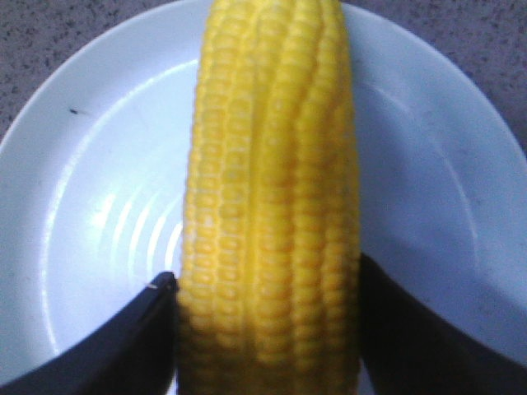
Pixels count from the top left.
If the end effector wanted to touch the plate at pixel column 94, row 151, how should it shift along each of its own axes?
2.5 inches left, 1.2 inches up and 1.8 inches forward
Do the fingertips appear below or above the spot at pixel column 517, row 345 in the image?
above
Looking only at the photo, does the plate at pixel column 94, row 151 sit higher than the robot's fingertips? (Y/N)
Y
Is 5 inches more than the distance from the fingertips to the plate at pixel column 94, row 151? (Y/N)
Y
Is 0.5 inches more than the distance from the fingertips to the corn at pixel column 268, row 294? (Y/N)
N
